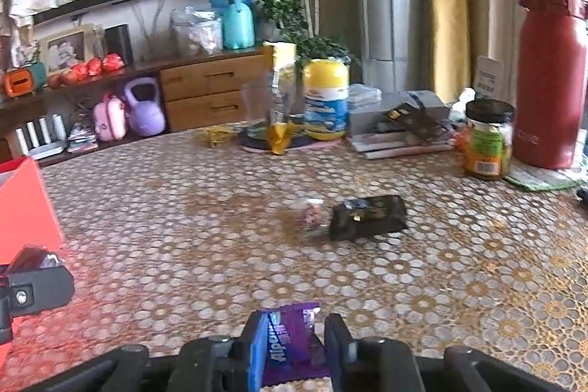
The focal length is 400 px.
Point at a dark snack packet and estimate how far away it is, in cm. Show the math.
Pixel: (359, 218)
Opposite edges: (330, 221), (405, 214)
Span in the image = √((405 − 330)² + (221 − 214)²) = 75 px
True span ≈ 6.7 cm
Distance = focal length × true span / span in the image = 400 × 6.7 / 75 = 35.7 cm
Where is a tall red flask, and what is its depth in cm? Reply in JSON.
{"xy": [552, 41], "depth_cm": 37.5}
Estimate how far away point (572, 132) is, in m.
0.419
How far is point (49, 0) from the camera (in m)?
1.405
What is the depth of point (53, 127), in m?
1.658
